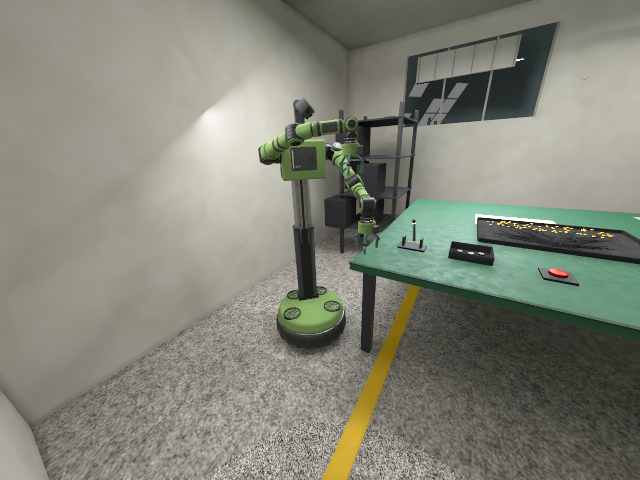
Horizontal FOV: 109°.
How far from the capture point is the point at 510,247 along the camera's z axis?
148.6 cm

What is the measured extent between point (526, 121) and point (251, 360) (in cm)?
400.7

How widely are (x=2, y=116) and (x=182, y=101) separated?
905mm

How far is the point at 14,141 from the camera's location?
3.641 feet

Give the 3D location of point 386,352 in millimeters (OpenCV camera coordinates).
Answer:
(490, 829, 1685)

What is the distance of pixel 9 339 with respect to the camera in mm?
1195

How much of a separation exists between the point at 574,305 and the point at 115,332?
2.571m

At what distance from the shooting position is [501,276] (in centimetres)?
116.7

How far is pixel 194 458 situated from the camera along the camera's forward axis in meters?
1.148

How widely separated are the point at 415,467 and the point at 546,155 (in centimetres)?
360.4

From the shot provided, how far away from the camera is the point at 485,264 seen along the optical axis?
1.279m

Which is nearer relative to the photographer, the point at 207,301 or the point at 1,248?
the point at 1,248

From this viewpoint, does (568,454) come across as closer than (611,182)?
Yes

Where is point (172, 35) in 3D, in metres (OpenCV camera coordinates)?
(-1.022, -1.417, 1.584)

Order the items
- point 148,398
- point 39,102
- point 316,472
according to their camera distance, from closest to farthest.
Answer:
point 316,472, point 39,102, point 148,398

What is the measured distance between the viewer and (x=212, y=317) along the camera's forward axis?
2.140m

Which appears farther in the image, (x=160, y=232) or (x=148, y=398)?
(x=160, y=232)

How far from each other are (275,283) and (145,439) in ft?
5.212

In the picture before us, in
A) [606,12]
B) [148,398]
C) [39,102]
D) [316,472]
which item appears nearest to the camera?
[316,472]

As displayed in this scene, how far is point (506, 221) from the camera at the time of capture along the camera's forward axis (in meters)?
1.924

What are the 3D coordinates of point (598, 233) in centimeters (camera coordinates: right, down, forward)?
(189.9, -4.4, 155.9)

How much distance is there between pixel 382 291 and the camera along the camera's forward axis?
2.422 meters

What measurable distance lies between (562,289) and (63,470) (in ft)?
8.324
